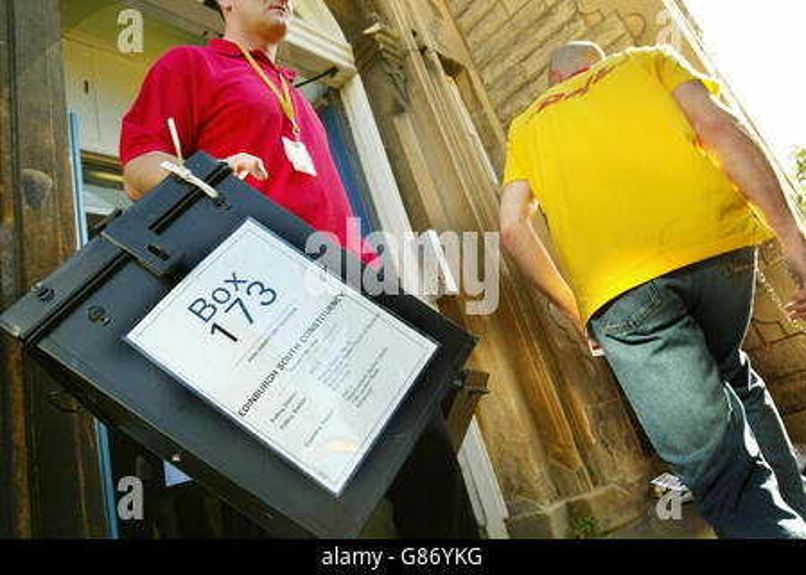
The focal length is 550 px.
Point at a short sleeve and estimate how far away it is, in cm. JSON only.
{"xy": [160, 108], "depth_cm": 93.4}
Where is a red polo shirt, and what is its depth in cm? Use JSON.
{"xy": [239, 126], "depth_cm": 98.2}
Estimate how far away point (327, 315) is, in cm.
69.4
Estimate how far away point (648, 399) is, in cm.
102.6
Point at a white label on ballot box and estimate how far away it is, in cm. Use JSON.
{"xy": [286, 353], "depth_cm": 66.5}
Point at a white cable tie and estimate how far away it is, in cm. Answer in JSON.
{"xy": [191, 178], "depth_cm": 72.1}
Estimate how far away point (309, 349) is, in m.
0.672
